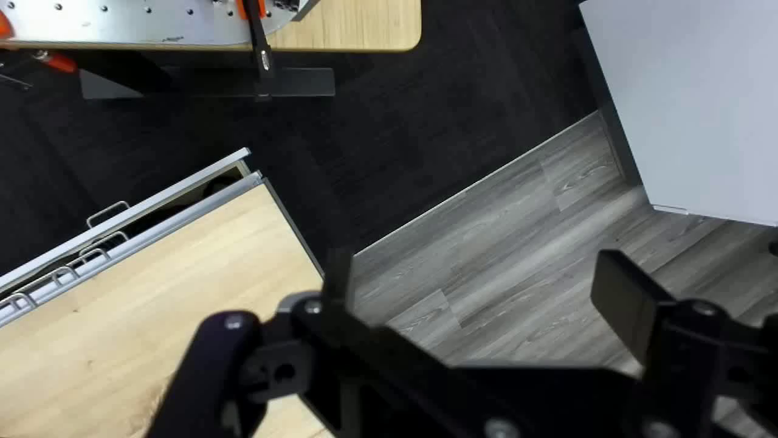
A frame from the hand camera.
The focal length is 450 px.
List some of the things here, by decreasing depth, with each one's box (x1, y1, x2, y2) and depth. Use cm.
white cabinet: [580, 0, 778, 226]; 128.2 cm
orange handled tool: [0, 11, 13, 39]; 45.5 cm

